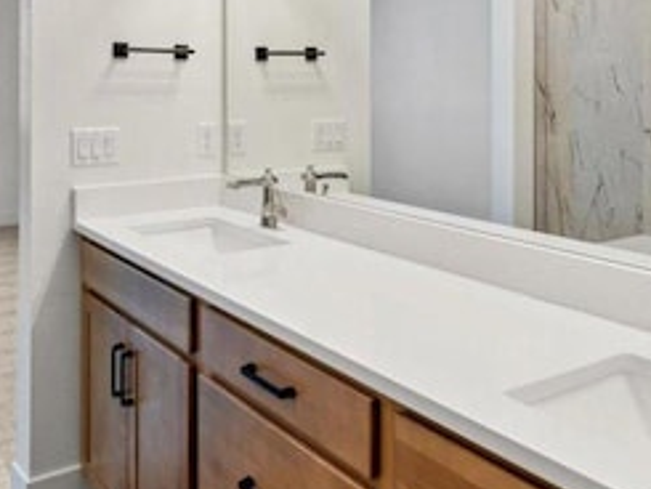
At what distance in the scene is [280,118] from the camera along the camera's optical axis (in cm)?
235

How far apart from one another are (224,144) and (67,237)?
63 cm

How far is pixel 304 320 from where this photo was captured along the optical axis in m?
1.38

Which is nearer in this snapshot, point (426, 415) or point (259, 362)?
point (426, 415)

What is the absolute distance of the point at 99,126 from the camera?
2.19 meters

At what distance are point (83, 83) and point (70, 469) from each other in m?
1.19

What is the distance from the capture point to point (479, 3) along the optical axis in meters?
1.78

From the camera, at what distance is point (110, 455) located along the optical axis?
210 cm

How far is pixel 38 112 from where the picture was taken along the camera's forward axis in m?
2.05

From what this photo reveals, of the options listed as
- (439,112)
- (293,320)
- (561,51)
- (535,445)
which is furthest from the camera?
(439,112)

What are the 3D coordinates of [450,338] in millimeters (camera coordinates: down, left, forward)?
(150, -201, 1354)

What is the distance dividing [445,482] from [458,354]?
0.75 feet

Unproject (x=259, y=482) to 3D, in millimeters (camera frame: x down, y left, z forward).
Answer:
(439, 139, 1478)

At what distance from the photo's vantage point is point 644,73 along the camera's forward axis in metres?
1.49

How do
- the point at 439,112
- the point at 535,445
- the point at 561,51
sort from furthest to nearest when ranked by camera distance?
the point at 439,112 → the point at 561,51 → the point at 535,445

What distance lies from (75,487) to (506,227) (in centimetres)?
152

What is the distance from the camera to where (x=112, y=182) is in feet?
7.38

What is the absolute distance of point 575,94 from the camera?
1.62m

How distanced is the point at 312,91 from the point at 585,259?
102 cm

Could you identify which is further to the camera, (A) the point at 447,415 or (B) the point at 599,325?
(B) the point at 599,325

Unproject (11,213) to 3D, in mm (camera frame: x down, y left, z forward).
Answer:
(-271, 2849, 6312)

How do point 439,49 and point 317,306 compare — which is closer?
point 317,306

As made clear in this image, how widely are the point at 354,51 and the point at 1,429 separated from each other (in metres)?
1.92
